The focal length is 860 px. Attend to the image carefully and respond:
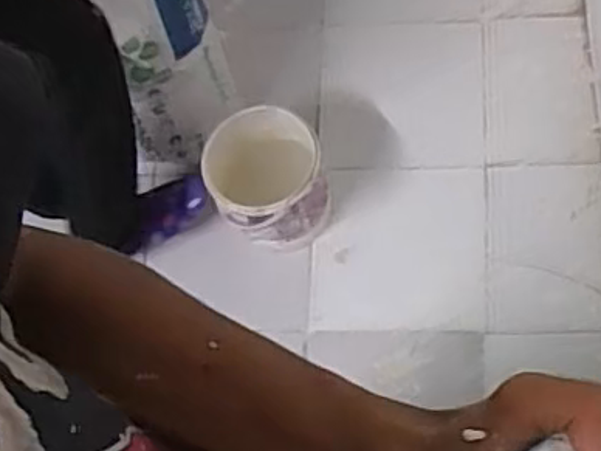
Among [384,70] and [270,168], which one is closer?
[270,168]

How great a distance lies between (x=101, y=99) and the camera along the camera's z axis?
1.216 metres

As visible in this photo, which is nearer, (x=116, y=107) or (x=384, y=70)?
(x=116, y=107)

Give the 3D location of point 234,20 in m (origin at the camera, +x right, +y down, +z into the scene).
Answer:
(-0.117, -0.368, 1.601)

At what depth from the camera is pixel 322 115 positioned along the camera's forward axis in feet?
5.051

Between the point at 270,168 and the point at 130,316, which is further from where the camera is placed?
the point at 270,168

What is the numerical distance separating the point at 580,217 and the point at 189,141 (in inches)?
26.10

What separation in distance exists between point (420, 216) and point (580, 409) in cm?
116.6

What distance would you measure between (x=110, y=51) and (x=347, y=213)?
50.1 centimetres

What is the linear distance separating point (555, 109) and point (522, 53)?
120 mm

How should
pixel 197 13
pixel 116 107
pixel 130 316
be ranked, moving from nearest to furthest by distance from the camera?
pixel 130 316 < pixel 116 107 < pixel 197 13

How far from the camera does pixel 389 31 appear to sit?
5.199ft

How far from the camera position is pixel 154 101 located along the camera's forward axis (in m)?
1.384

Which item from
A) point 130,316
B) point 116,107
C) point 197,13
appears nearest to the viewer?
point 130,316

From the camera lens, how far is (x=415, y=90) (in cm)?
155.8

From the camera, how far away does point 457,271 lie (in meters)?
1.397

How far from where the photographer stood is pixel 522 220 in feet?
4.659

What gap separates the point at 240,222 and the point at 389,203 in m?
0.283

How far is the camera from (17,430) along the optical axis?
0.943 feet

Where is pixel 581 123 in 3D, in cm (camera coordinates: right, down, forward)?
(48.9, -17.8, 148.7)

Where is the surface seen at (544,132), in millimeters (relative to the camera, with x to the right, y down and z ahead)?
(425, -162, 1492)

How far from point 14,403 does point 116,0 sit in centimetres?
96.1

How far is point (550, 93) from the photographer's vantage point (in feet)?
4.986
